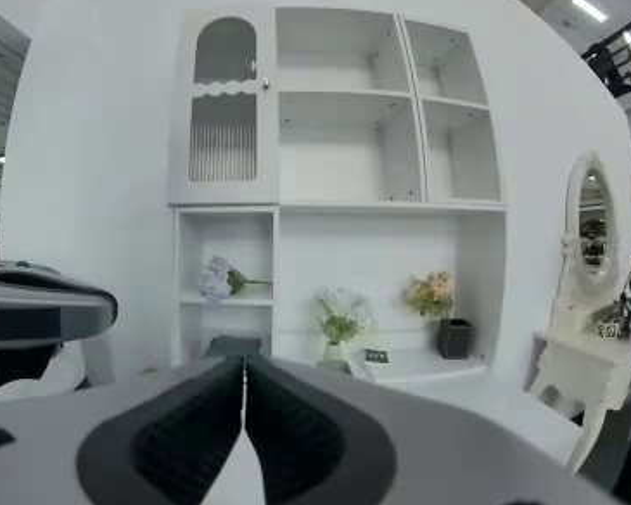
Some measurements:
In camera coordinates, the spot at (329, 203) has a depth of 67.6 centimeters.
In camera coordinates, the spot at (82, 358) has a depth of 65.4 centimeters.
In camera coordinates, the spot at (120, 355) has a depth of 83.7 centimeters.
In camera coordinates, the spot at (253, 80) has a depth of 61.3 centimeters.
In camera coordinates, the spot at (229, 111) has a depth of 61.1 centimeters.
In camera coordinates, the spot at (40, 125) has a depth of 71.1 centimeters.
